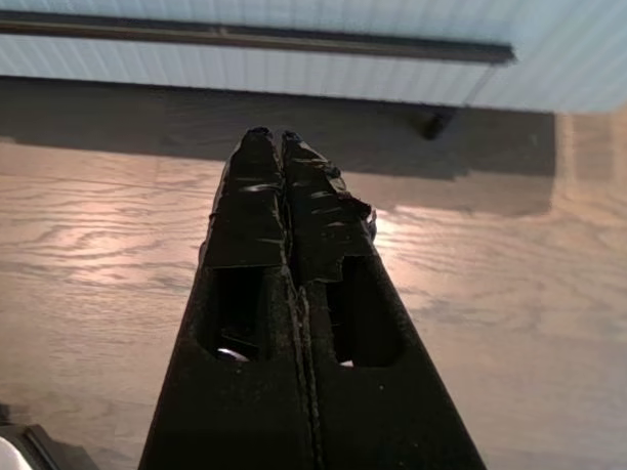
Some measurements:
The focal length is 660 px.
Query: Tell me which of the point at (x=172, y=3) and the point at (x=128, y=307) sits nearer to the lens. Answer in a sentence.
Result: The point at (x=172, y=3) is the nearer one.
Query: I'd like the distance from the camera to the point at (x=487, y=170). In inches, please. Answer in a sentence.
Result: The point at (x=487, y=170) sits about 32.7 inches away.
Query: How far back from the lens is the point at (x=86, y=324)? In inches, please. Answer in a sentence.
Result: The depth is 30.1 inches.
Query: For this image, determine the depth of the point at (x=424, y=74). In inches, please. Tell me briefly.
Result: Roughly 25.1 inches.
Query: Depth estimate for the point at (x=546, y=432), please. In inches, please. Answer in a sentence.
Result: The point at (x=546, y=432) sits about 30.5 inches away.
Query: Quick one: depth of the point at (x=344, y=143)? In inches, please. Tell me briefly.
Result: Maybe 32.6 inches.
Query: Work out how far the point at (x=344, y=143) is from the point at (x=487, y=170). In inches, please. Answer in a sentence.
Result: That's roughly 6.8 inches.
